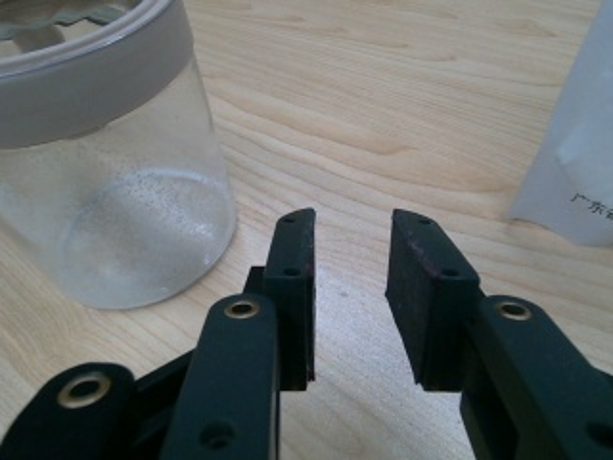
foreground pick, the point at x=531, y=142 vs the point at x=181, y=129:
The point at x=181, y=129
the point at x=41, y=399 camera range:
0.06 m
the point at x=340, y=102 compared to the point at x=158, y=175, nearer:
The point at x=158, y=175
nearest pick (the point at x=186, y=186, the point at x=324, y=108):
The point at x=186, y=186
dist the point at x=340, y=102 to the point at x=186, y=186:
0.13 m
